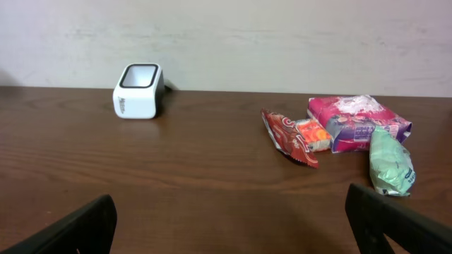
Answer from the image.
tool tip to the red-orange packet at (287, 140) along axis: 10.2in
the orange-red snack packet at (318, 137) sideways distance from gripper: right 6.1in
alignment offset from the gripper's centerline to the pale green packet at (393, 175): right 8.4in; down 4.1in
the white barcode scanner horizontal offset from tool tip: left 6.8in
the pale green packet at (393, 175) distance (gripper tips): 11.4in
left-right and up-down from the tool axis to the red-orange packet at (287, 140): right 4.0in; down 4.1in
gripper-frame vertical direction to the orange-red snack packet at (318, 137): down
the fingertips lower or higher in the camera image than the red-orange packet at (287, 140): lower
